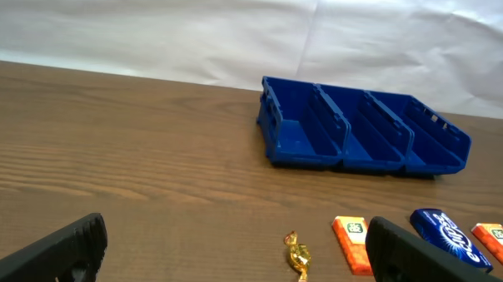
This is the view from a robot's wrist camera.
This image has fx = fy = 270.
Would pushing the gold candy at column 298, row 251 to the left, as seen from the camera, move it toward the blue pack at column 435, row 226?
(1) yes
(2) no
(2) no
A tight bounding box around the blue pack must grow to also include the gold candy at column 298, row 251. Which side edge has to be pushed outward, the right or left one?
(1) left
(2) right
(1) left
